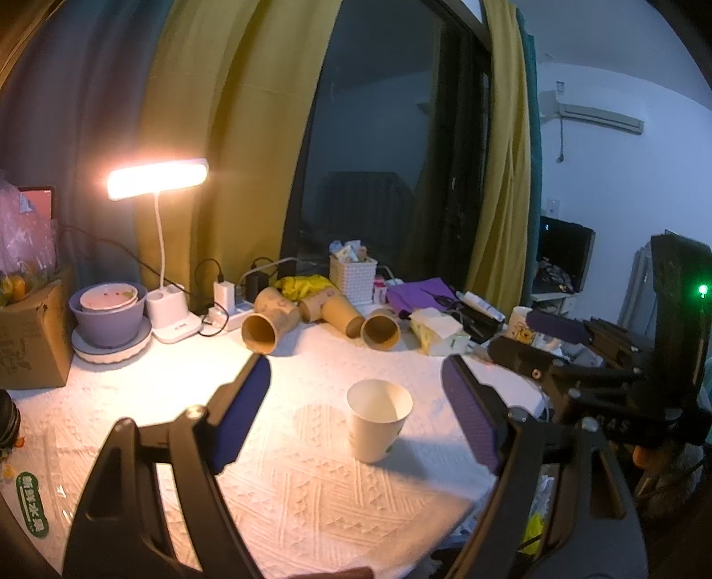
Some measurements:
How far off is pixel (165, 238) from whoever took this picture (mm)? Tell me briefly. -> Pixel (165, 238) lies at roughly 422 mm from the camera.
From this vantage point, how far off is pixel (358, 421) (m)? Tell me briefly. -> The estimated depth of pixel (358, 421) from the camera is 0.242 m.
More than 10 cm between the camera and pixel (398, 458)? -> Yes.
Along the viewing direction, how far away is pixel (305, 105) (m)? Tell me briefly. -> Pixel (305, 105) sits 0.493 m from the camera.
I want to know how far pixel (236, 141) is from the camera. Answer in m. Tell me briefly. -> The range from the camera to pixel (236, 141) is 0.454 m.
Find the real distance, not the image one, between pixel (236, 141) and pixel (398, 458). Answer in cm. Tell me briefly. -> A string stretched from pixel (236, 141) to pixel (398, 458) would measure 60.1 cm.
